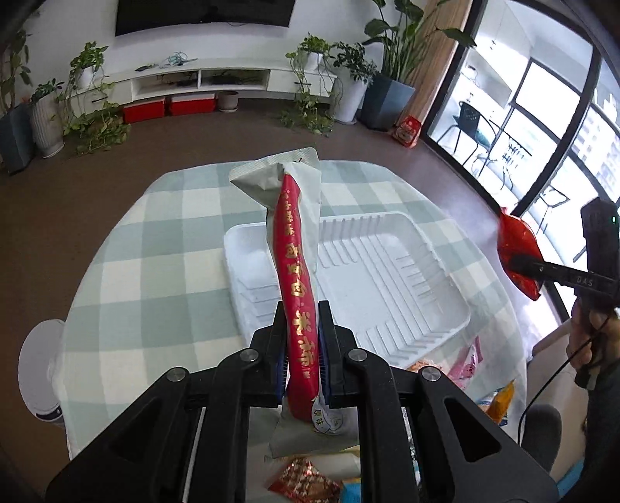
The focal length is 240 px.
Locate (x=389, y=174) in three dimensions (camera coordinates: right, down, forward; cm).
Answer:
(21.6, -18.6, 55.9)

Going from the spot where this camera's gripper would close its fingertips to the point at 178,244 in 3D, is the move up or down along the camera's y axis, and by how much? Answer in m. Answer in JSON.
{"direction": "up", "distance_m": 0.039}

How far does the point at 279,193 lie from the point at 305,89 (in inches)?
91.87

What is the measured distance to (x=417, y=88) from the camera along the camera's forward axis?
2.06m

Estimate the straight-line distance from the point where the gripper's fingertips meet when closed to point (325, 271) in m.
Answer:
0.22

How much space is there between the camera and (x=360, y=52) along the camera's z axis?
1.77 m

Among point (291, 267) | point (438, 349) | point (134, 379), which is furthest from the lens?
point (438, 349)

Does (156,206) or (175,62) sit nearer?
(156,206)

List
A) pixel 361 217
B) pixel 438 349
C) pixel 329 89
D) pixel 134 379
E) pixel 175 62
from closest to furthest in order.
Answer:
1. pixel 134 379
2. pixel 438 349
3. pixel 361 217
4. pixel 175 62
5. pixel 329 89

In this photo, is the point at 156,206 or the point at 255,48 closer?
the point at 156,206

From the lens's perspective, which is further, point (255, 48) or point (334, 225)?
point (255, 48)

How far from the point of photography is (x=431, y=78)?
1900mm

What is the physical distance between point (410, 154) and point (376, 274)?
2.33 m

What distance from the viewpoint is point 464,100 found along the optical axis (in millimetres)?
2115

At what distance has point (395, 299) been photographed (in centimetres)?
33.6

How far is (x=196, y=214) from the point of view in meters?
0.34

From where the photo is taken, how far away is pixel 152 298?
0.25 m

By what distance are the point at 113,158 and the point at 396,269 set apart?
1926 millimetres

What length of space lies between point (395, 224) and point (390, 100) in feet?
7.61

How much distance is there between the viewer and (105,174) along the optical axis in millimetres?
1142

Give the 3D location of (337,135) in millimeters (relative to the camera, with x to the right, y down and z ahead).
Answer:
(306, -1034, 2010)

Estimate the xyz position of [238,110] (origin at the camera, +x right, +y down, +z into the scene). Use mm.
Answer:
(-643, -1353, 2006)

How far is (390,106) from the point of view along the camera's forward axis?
83.42 inches

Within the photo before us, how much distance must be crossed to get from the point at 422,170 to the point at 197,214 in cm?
224.1

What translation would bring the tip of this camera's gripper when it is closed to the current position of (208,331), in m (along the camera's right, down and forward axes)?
(-0.109, 0.060, 0.114)

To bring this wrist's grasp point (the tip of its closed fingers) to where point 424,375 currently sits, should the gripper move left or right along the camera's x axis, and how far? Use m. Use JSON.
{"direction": "right", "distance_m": 0.038}

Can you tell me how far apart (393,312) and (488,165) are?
3044 mm
